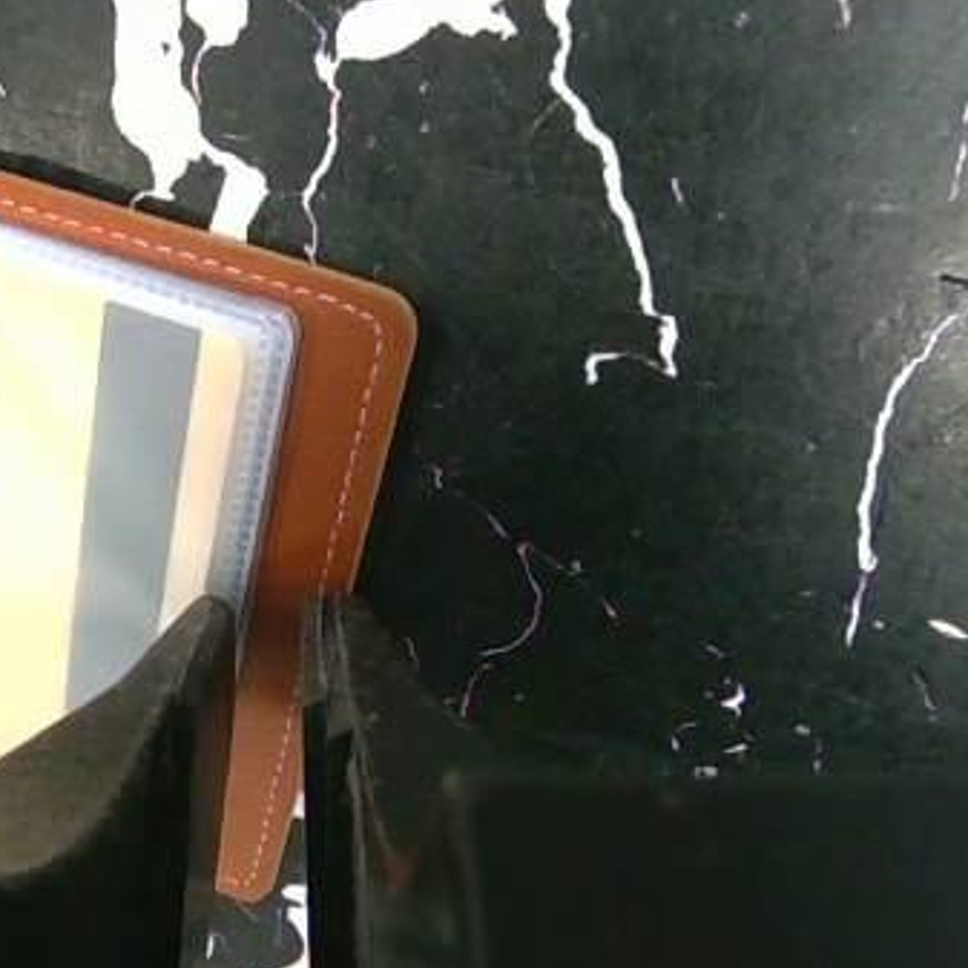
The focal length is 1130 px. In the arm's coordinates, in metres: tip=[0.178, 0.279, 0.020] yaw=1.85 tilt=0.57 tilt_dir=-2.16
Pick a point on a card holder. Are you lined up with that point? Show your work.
Card holder: at (357, 331)
Where the gripper would land: (275, 605)
Gap right in the picture ≈ 0.010 m
Gap up in the picture ≈ 0.039 m
Picture right, in the arm's axes = (cos(yaw), sin(yaw)) = (cos(1.85), sin(1.85)) = (-0.276, 0.961)
Picture up, in the arm's axes = (-sin(yaw), cos(yaw)) = (-0.961, -0.276)
Move = gap right × picture right + gap up × picture up = 0.010 × (-0.276, 0.961) + 0.039 × (-0.961, -0.276) = (-0.040, -0.001) m
New position = tip + move = (0.178, 0.279) + (-0.040, -0.001) = (0.138, 0.278) m
Distance to move = √((-0.040)² + (-0.001)²) = 0.040 m
Lined up (within 0.02 m)? 0.040 ≥ 0.02, so no
